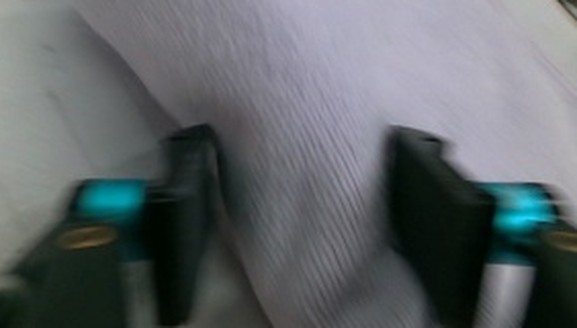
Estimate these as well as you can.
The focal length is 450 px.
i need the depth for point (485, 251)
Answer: 7.3 centimetres.
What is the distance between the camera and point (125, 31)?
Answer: 9.1 centimetres.
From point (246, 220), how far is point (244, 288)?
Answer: 2.9 centimetres.
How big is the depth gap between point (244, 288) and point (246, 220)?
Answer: 2.1 centimetres.
